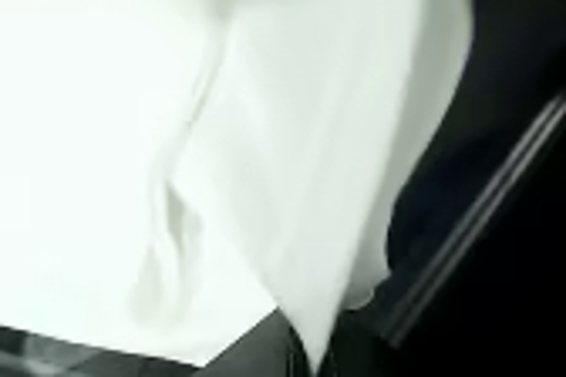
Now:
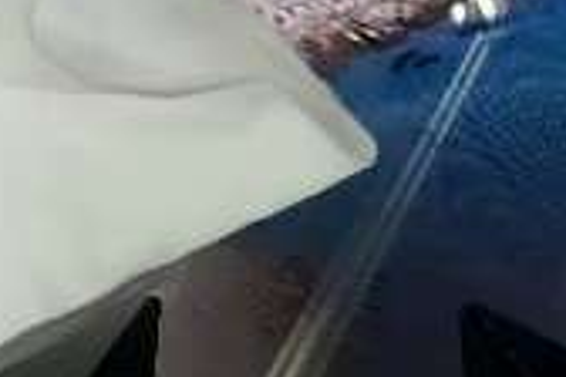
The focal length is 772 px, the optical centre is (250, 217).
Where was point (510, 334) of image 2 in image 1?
on the gripper
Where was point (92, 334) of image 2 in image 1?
on the gripper
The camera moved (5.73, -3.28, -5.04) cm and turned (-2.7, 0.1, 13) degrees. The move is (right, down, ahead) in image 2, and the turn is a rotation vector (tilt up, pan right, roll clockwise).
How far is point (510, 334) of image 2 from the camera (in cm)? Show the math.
In image 1: it moves with the camera, so can't triangulate
Depth: about 15.7 cm
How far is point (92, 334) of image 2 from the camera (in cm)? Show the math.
In image 1: it moves with the camera, so can't triangulate
Depth: about 15.3 cm
